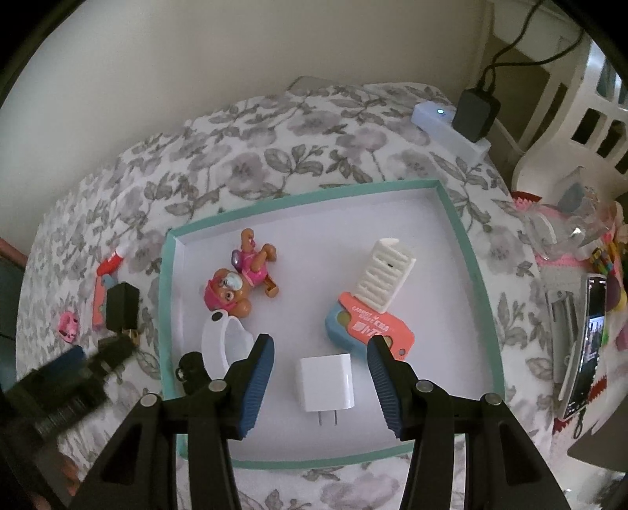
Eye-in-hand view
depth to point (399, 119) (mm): 290
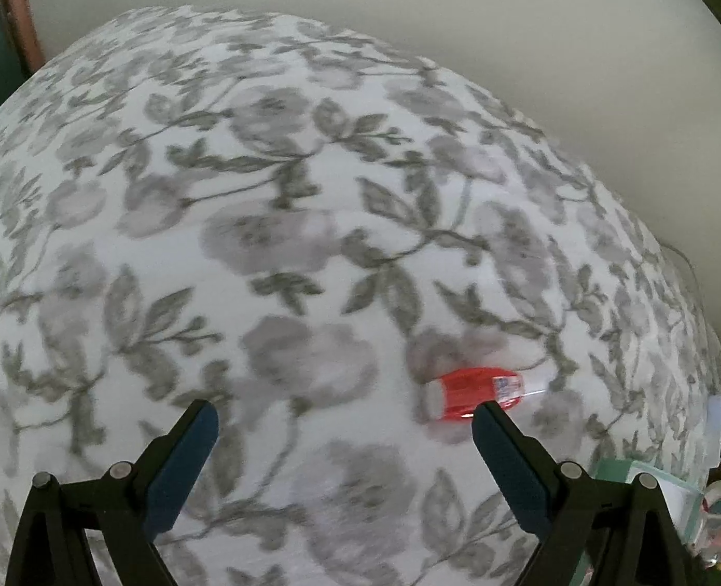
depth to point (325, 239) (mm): 178
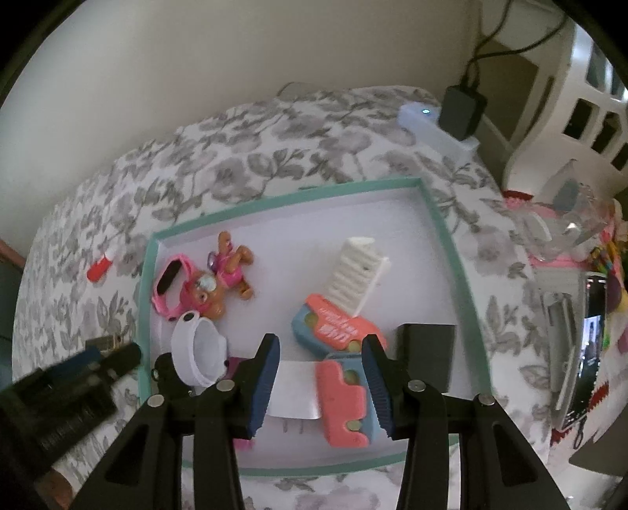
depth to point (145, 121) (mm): 348
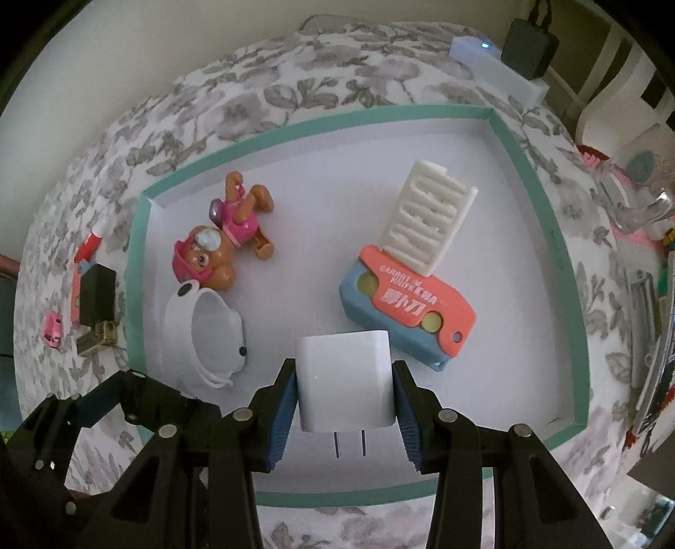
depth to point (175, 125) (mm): 213
